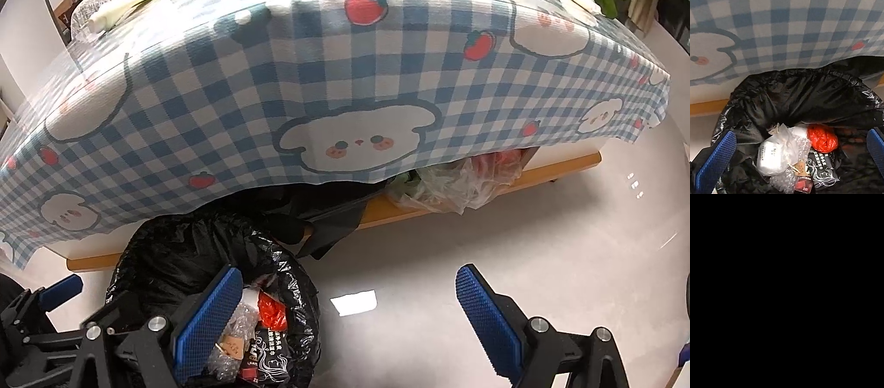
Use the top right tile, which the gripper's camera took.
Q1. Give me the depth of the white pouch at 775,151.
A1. The white pouch at 775,151 sits about 34.7 cm away.

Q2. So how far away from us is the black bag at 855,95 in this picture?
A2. Around 25.0 cm.

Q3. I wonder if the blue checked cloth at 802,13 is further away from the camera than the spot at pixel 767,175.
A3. Nope

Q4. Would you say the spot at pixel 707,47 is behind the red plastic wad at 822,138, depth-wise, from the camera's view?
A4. Nope

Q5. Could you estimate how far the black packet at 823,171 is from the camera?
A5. Estimated at 34.8 cm.

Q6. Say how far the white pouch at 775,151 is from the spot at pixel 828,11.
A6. Estimated: 30.4 cm.

